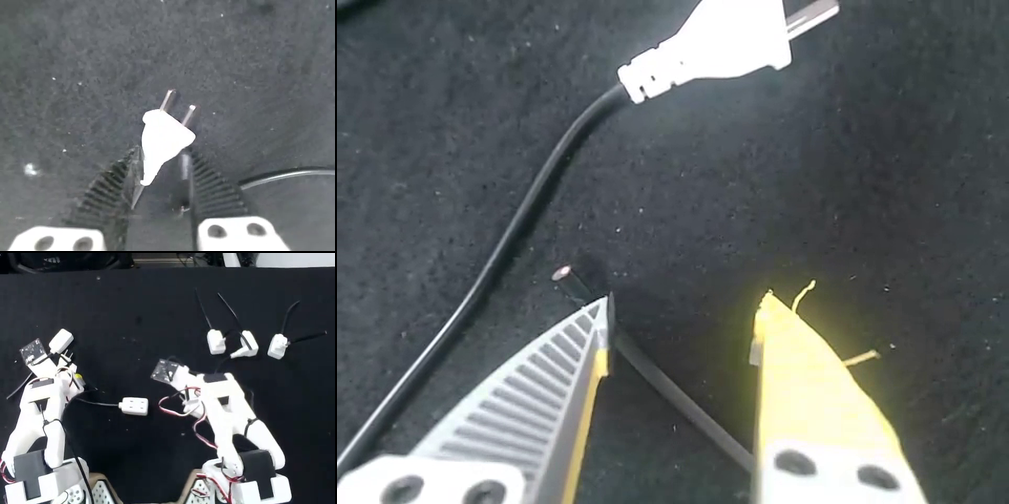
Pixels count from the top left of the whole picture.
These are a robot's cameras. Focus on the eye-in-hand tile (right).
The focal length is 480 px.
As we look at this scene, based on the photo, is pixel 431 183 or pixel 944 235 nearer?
pixel 431 183

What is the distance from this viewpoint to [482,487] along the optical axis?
0.066 metres

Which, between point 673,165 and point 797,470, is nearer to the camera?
point 797,470

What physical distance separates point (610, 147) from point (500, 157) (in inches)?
1.03

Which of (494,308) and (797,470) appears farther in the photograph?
(494,308)

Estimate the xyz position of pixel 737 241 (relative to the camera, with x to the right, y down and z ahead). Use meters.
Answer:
(0.020, -0.001, 0.125)

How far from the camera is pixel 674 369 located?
0.128 meters

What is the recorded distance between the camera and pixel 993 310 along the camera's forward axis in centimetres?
13.9

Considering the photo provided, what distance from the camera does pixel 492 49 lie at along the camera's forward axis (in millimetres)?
110

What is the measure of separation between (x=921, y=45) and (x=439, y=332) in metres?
0.143

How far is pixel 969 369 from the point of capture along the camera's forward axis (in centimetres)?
14.1

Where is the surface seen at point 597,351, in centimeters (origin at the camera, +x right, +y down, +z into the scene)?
(-1.3, 2.2, 10.0)

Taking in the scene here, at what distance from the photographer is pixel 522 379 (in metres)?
0.089

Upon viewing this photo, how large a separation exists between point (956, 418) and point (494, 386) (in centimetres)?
13.3

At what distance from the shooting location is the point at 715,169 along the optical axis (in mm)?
122

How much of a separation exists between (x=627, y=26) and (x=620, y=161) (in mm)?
31

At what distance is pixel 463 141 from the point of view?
11.1cm
